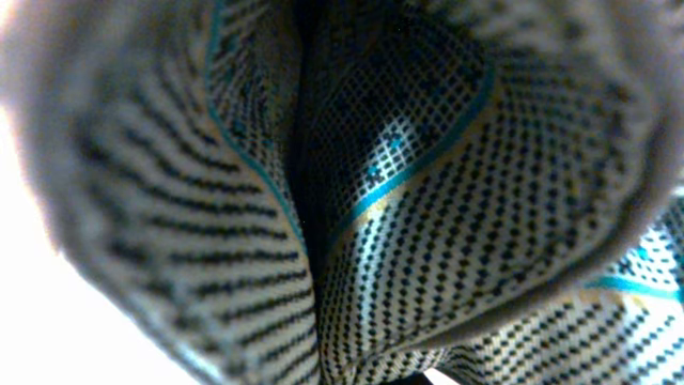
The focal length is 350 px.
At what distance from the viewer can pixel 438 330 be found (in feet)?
0.265

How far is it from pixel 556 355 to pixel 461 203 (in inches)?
1.74

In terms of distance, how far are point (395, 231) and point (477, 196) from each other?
0.021m

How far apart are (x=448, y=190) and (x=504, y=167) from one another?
13 mm

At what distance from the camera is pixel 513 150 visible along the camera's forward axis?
3.04 inches

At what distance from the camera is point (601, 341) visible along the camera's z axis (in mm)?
79

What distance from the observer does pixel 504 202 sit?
3.07 inches

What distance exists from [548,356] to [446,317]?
1.13 inches

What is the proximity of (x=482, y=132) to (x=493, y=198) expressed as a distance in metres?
0.015

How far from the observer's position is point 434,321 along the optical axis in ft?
0.267

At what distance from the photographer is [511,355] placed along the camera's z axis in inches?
3.44

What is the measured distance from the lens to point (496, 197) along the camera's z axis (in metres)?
0.079

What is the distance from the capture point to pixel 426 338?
81mm

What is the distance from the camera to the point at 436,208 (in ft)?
0.273

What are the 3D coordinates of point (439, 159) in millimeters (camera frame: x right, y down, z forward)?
(23, -8, 83)

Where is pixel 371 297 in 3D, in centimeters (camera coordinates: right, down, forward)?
(0.7, 2.6, 8.7)

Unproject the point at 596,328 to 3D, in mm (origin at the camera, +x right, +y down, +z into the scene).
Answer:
(58, 31, 79)

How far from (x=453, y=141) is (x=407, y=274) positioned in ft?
0.111
